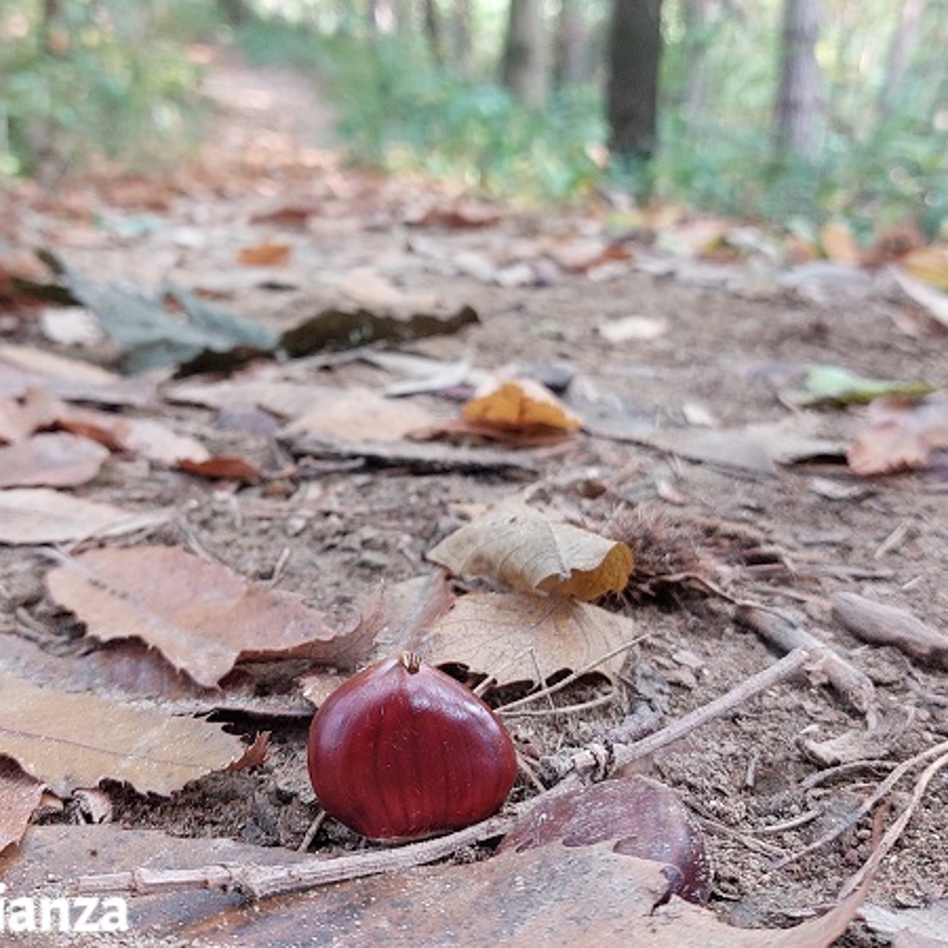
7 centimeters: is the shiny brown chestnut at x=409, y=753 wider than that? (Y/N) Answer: N.
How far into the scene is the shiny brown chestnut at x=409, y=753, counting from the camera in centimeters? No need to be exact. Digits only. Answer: 23
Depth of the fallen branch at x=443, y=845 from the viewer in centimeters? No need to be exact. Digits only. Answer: 23
